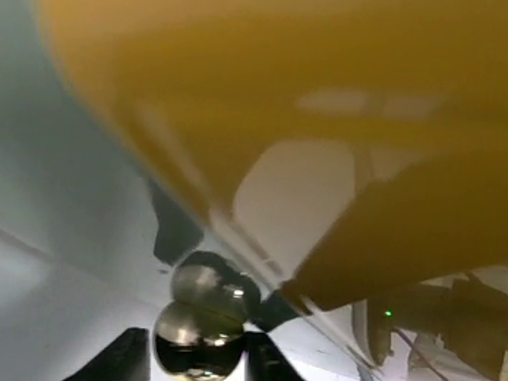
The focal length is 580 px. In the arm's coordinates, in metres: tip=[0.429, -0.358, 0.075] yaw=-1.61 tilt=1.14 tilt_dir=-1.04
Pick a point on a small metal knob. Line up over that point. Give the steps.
Small metal knob: pixel (201, 343)
Spot straight below the gripper: (43, 301)
Gap right in the image ≈ -0.007 m, after correcting for the viewing angle (in raw pixels, the point is right of the landing spot)
Gap up in the image ≈ 0.004 m
Image right, in the arm's axes = (cos(yaw), sin(yaw)) = (cos(-1.61), sin(-1.61)) = (-0.039, -0.999)
Image up, in the arm's axes = (-sin(yaw), cos(yaw)) = (0.999, -0.039)
Move = gap right × image right + gap up × image up = -0.007 × (-0.039, -0.999) + 0.004 × (0.999, -0.039) = (0.004, 0.007) m
New position = tip + move = (0.429, -0.358) + (0.004, 0.007) = (0.433, -0.351) m
Distance to move = √(0.004² + 0.007²) = 0.008 m
Lined up before moving (within 0.02 m)? 0.008 < 0.02, so yes
